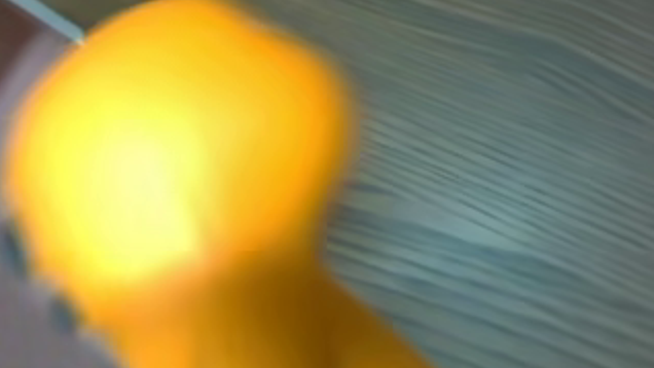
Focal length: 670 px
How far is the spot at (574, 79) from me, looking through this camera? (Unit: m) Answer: 0.338
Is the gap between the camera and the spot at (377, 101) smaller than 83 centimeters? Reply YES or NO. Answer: YES.
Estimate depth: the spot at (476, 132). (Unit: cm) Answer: 33.8
